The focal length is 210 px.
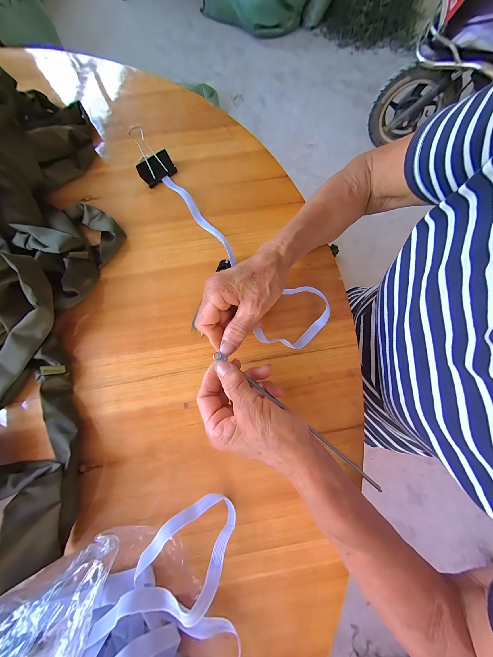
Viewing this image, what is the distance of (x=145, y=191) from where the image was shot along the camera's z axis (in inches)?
12.36

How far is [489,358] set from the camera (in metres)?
0.16

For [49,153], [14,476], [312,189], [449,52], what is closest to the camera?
[14,476]

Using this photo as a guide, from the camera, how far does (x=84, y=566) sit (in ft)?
0.45

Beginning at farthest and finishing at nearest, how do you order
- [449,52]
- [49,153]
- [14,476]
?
1. [449,52]
2. [49,153]
3. [14,476]

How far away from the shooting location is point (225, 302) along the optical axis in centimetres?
19.1

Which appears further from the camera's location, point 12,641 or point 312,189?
point 312,189

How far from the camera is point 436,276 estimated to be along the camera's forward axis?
195mm

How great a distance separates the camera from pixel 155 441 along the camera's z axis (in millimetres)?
229

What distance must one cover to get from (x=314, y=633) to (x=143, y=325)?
1.141 ft

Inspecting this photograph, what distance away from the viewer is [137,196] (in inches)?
12.29

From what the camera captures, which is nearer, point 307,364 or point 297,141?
point 307,364

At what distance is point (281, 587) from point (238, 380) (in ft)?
0.68

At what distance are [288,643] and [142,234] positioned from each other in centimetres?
47.1

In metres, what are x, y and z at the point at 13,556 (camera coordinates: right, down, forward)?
(-0.175, 0.171, 0.157)

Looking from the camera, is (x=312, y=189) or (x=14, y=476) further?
(x=312, y=189)

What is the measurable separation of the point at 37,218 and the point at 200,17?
261.3 centimetres

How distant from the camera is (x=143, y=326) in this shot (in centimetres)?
26.4

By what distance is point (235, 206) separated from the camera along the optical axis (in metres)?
0.31

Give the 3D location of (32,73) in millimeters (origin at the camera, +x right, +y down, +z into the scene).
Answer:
(-390, -466, 381)

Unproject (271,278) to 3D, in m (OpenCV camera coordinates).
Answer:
(0.023, -0.046, 0.192)

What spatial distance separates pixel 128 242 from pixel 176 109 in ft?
0.87

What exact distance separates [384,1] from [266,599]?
262.2cm
